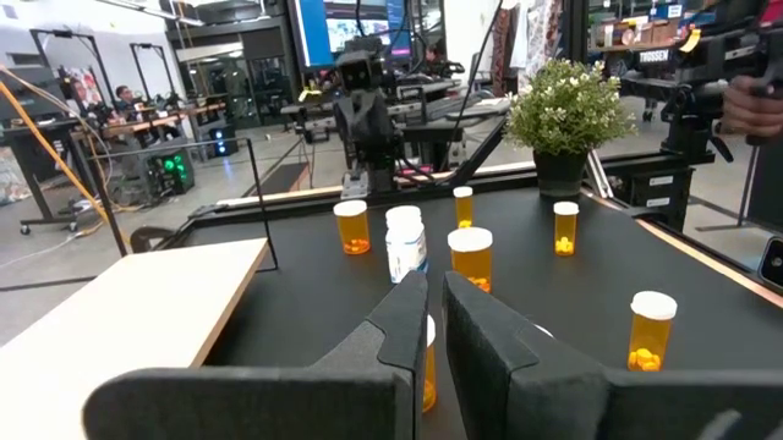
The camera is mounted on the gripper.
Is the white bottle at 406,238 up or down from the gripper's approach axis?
down
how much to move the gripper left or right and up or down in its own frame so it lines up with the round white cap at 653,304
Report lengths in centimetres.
right 17.3 centimetres, down 9.3 centimetres
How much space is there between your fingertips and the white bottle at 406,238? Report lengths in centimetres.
33.5 centimetres
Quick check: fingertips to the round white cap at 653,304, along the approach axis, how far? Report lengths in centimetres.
14.6 centimetres
